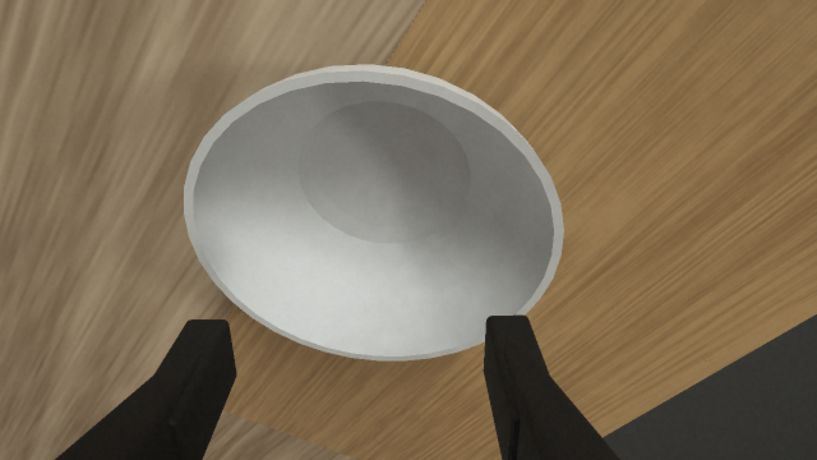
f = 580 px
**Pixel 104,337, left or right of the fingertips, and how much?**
left by 0.15 metres

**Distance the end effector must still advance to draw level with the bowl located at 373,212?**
0.10 metres

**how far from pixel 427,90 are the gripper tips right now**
0.07 metres

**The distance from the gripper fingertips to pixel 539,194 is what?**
0.08 metres

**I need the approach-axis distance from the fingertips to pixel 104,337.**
0.15 metres

